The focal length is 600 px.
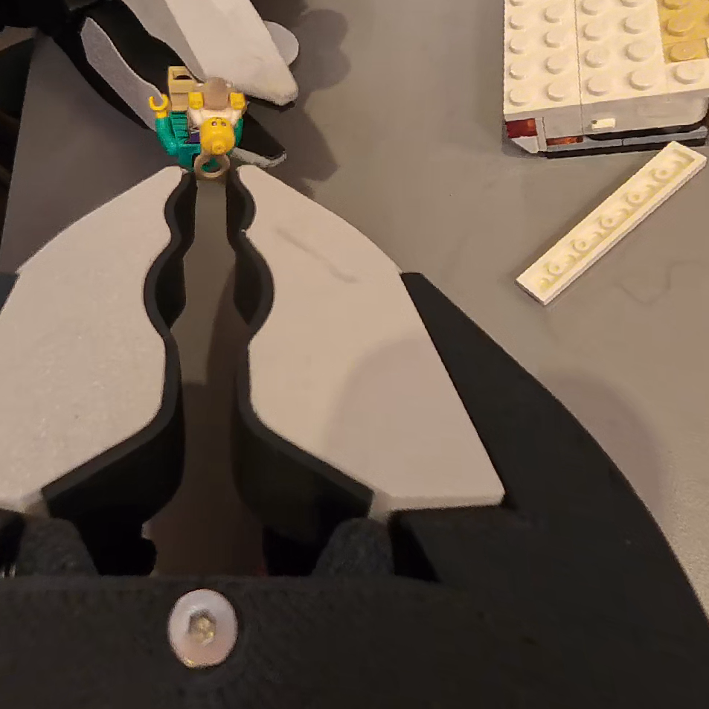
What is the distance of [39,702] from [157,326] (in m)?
0.05

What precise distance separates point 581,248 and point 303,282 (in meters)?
0.09

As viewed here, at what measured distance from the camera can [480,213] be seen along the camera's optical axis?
6.61 inches

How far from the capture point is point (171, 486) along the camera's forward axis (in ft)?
0.26

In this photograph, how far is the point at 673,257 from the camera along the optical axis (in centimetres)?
15.2

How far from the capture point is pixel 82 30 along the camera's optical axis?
0.556 ft

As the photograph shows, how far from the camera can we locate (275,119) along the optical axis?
0.20 meters

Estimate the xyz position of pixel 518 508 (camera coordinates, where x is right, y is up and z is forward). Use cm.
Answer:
(1.6, -1.5, 7.4)

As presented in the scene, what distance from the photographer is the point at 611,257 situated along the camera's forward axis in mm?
156

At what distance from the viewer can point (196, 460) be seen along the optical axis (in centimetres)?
17.5

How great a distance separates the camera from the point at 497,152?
17.1cm

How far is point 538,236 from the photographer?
0.531ft

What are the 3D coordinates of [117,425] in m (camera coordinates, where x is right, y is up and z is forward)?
(-0.028, -0.008, 0.071)

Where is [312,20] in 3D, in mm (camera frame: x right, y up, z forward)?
(-14, 124, 206)
